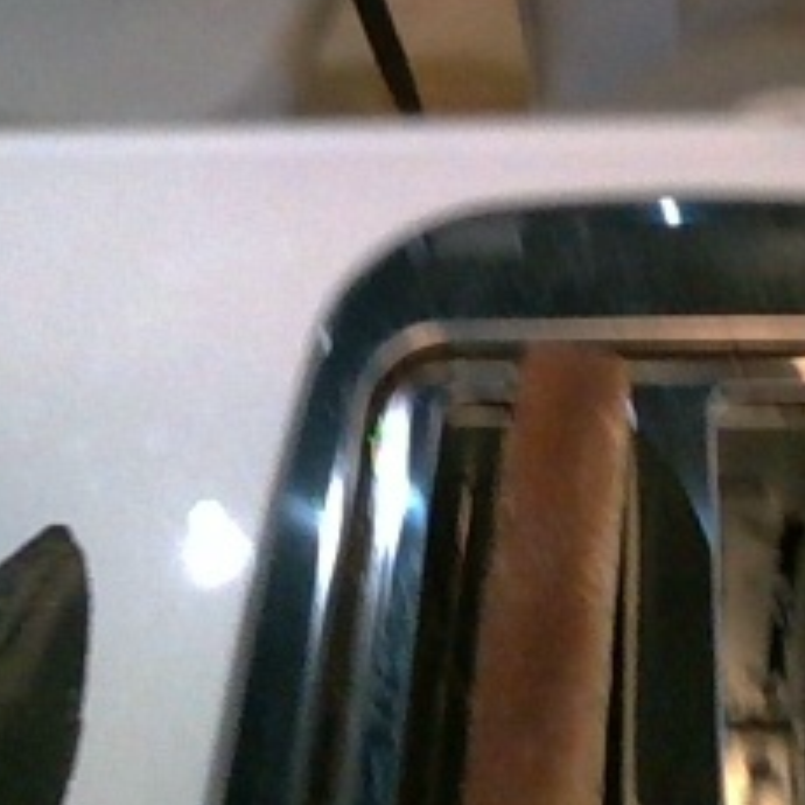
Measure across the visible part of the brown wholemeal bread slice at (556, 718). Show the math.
Actual span ≈ 1.9 cm
Endpoints: (472, 712), (608, 722)
Span in the image = √((608 - 472)² + (722 - 712)²) = 136 px
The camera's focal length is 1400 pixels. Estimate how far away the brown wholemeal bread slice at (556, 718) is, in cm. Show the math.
Distance = focal length × actual span / span in the image = 1400 × 1.9 / 136 = 19.6 cm
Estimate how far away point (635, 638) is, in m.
0.234
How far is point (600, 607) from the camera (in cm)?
20.6
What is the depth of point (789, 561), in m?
0.309
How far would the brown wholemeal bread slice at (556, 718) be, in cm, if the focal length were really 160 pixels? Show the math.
Distance = focal length × actual span / span in the image = 160 × 1.9 / 136 = 2.2 cm
